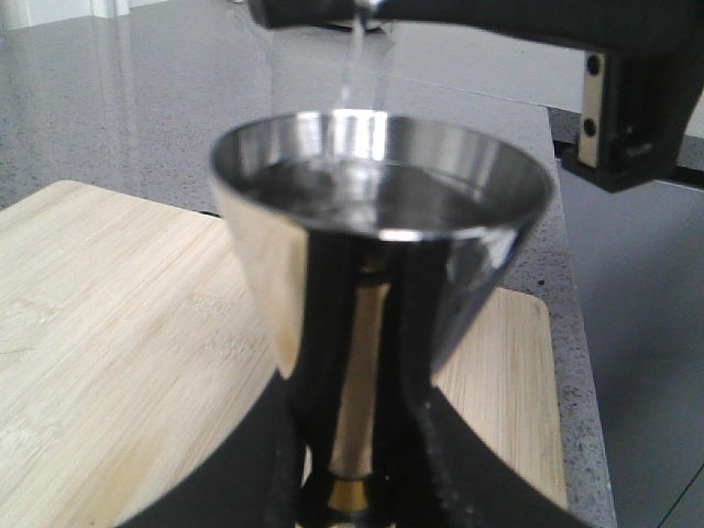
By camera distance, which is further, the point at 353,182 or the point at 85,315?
the point at 85,315

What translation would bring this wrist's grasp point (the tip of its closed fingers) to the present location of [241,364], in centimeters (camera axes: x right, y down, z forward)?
(-4.3, 1.5, 9.4)

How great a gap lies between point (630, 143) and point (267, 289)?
0.096m

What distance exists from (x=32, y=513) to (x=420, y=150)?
0.148 meters

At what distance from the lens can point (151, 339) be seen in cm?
21.7

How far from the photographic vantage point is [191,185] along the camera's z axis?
374 millimetres

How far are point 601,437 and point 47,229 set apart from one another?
27.2cm

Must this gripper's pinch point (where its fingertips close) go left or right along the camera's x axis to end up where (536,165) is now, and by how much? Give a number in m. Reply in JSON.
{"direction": "right", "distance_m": 0.031}

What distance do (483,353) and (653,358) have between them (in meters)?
0.611

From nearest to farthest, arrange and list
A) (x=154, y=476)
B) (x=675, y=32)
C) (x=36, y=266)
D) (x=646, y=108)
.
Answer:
(x=675, y=32) → (x=646, y=108) → (x=154, y=476) → (x=36, y=266)

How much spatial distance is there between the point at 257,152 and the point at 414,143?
0.104 ft

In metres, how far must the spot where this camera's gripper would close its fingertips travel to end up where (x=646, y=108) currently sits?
0.091

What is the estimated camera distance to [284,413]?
8.4 cm

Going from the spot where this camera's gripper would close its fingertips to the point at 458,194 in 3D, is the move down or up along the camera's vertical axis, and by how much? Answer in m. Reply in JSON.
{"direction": "up", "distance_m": 0.042}

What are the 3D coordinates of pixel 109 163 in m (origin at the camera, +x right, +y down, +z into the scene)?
(-0.171, -0.055, 0.385)

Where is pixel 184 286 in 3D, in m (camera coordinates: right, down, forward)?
(-0.077, 0.020, 0.248)

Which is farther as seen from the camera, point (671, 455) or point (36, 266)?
point (671, 455)

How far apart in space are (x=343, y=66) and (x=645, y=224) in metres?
0.425

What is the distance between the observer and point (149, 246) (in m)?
0.271

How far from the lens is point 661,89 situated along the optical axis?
4.66 inches

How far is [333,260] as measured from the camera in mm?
62

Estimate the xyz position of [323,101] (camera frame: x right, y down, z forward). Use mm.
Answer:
(-30, -148, 572)

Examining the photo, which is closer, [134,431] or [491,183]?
[491,183]

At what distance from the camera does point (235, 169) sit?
9.2 centimetres

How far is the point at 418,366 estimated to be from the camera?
75mm

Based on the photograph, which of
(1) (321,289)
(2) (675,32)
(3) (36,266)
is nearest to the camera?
(1) (321,289)

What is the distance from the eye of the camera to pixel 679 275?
26.50 inches
